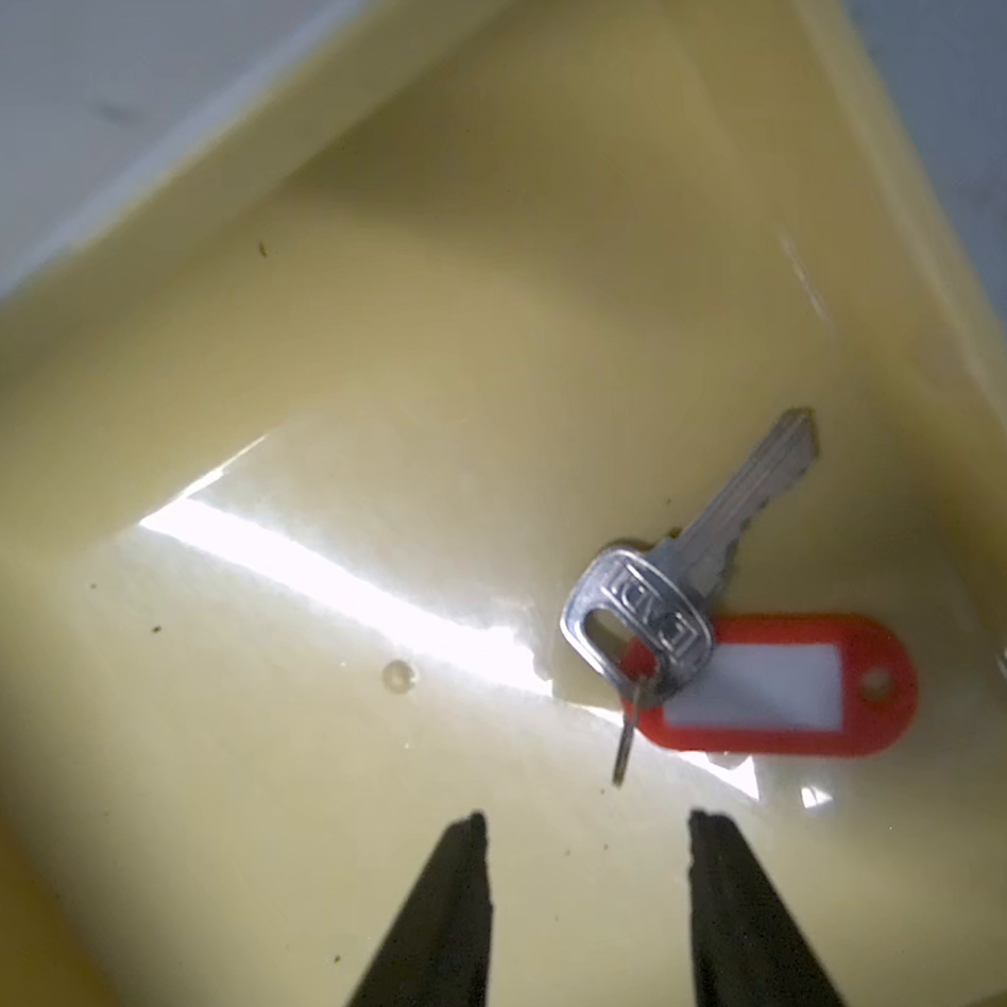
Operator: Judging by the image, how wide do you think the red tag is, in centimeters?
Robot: 2.2 centimetres.
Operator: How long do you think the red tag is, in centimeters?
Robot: 3.8 centimetres.
